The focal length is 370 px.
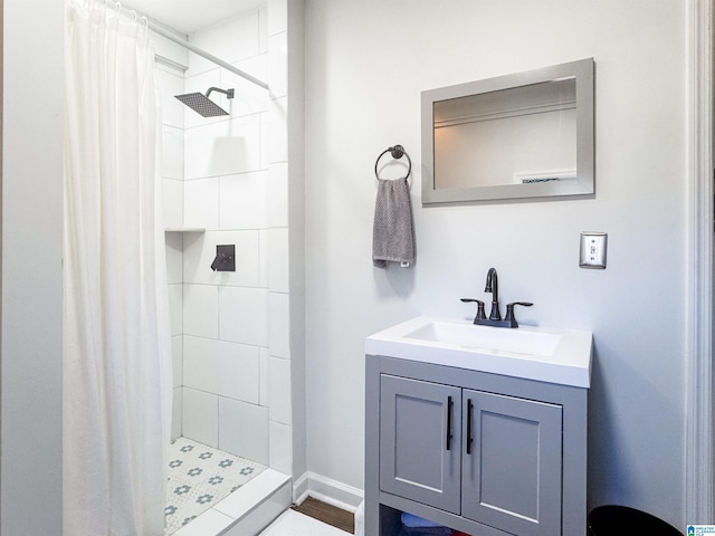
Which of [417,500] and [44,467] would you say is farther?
[417,500]

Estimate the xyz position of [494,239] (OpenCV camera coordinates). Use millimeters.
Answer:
(547, -114, 1492)

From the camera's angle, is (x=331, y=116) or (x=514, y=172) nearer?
(x=514, y=172)

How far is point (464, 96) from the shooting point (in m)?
1.52

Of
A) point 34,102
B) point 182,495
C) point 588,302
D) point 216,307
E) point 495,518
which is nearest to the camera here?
point 34,102

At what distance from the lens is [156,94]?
4.73ft

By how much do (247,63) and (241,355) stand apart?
1.62 m

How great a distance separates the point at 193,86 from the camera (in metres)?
2.23

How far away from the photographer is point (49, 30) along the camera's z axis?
884 mm

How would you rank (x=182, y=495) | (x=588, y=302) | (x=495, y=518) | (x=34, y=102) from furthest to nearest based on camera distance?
(x=182, y=495) > (x=588, y=302) > (x=495, y=518) > (x=34, y=102)

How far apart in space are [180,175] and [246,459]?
169cm

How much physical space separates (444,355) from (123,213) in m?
1.17

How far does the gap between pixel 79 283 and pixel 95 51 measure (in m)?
0.74

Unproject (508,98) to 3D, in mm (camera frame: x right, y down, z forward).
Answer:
(593, -663, 1463)

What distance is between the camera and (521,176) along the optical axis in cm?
144

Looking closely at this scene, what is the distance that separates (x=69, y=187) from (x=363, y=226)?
1.10 m

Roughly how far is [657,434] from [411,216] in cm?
115

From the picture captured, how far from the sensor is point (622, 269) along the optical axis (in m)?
1.29

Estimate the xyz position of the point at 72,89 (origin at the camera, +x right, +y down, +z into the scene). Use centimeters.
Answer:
(-86, -54, 113)

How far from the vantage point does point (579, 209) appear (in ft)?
4.42

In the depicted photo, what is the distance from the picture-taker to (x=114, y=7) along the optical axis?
1.27m

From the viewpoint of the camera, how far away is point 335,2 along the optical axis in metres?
1.81

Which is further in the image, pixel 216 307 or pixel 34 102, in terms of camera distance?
pixel 216 307
